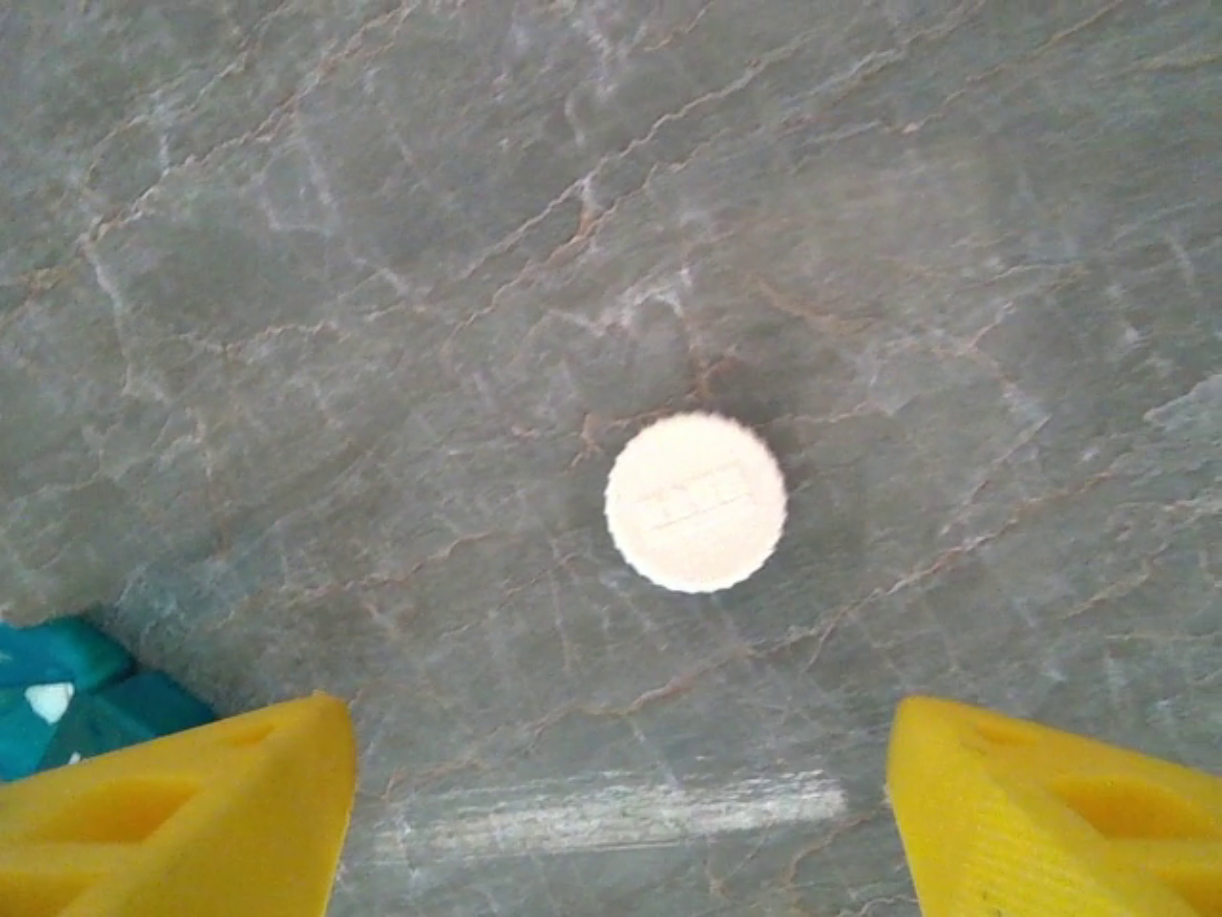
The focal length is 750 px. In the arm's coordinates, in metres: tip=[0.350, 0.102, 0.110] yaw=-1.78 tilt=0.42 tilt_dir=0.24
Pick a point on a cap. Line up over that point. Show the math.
Cap: pixel (695, 503)
Where the gripper would land: (686, 579)
Offset right in the picture ≈ 0.003 m
Offset up in the picture ≈ 0.017 m
Picture right, in the arm's axes = (cos(yaw), sin(yaw)) = (cos(-1.78), sin(-1.78)) = (-0.208, -0.978)
Picture up, in the arm's axes = (-sin(yaw), cos(yaw)) = (0.978, -0.208)
Move = offset right · picture right + offset up · picture up = 0.003 · (-0.208, -0.978) + 0.017 · (0.978, -0.208) = (0.016, -0.006) m
Goal = tip + move = (0.350, 0.102) + (0.016, -0.006) = (0.366, 0.096) m
Distance to move = √(0.016² + (-0.006)²) = 0.017 m
Already lined up (within 0.02 m)? 0.017 < 0.02, so yes
